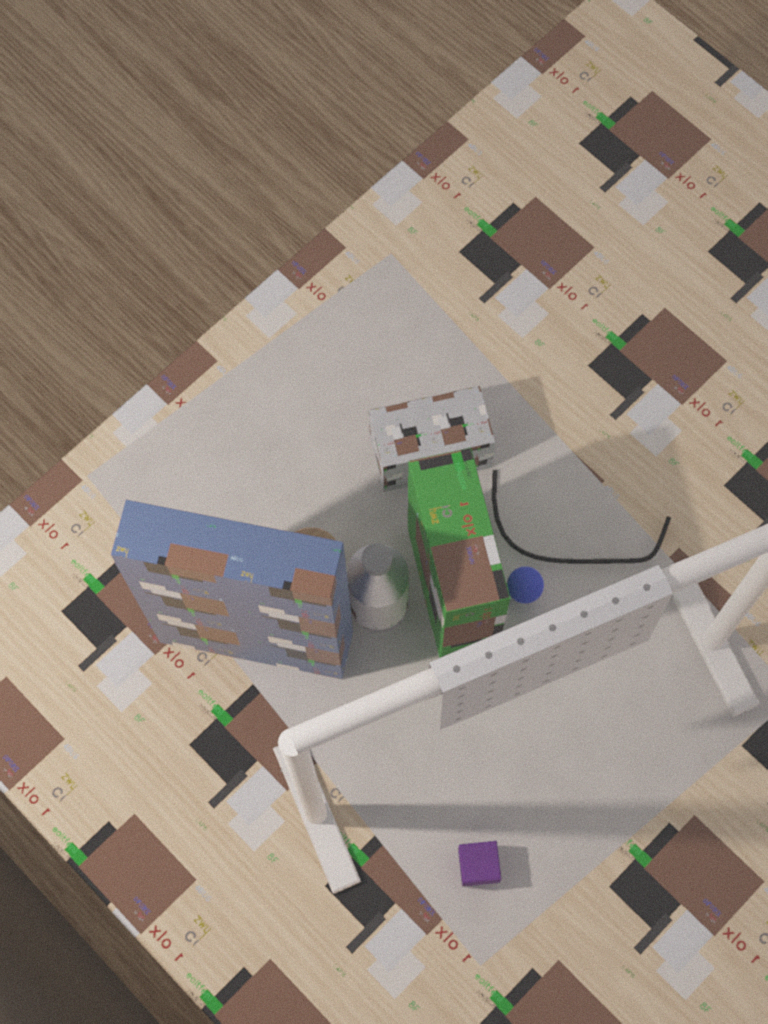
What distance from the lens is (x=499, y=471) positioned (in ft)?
5.820

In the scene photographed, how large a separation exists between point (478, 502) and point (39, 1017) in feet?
2.120

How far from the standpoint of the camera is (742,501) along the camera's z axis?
5.776 feet

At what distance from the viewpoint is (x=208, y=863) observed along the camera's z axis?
163.9 cm

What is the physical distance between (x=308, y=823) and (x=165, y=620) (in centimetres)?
25.4

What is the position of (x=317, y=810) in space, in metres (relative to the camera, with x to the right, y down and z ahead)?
(-0.065, 0.290, 1.559)

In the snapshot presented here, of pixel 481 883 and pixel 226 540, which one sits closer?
pixel 226 540

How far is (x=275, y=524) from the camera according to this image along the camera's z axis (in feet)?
5.762

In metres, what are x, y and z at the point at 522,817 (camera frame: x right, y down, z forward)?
(0.142, 0.314, 1.651)

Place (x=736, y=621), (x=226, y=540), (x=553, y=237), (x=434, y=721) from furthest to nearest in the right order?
(x=553, y=237) → (x=434, y=721) → (x=736, y=621) → (x=226, y=540)

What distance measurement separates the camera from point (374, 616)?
1.652 metres

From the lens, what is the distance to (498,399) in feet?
5.912

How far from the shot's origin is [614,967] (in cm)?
160.2

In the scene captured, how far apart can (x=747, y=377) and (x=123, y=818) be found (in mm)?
837

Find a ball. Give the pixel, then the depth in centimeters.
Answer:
[525, 584], 169.1 centimeters

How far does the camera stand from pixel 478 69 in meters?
2.945

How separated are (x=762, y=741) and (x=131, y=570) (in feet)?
2.254

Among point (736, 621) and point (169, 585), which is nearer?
point (169, 585)
